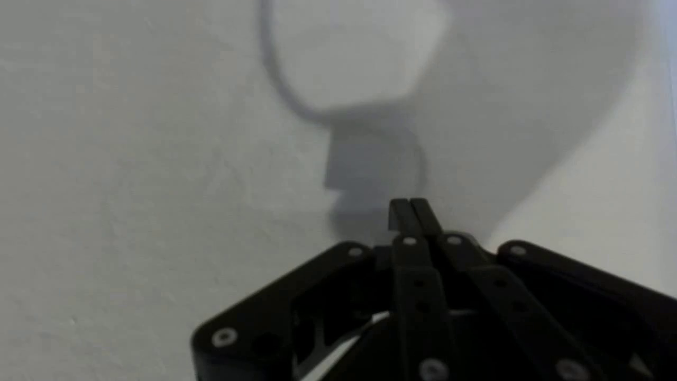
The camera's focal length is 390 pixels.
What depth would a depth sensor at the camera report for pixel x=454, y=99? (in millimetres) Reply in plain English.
239 millimeters, roughly.
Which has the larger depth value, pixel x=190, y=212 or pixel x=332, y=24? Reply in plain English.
Pixel x=332, y=24 is more distant.
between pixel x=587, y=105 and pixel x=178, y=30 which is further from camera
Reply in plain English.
Pixel x=587, y=105 sits farther back.
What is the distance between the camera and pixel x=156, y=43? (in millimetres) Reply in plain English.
The camera is 200 millimeters from pixel x=156, y=43.
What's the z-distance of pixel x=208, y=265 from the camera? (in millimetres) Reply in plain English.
It's about 177 millimeters away.
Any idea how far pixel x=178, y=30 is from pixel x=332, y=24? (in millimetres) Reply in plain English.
It comes to 86 millimeters.
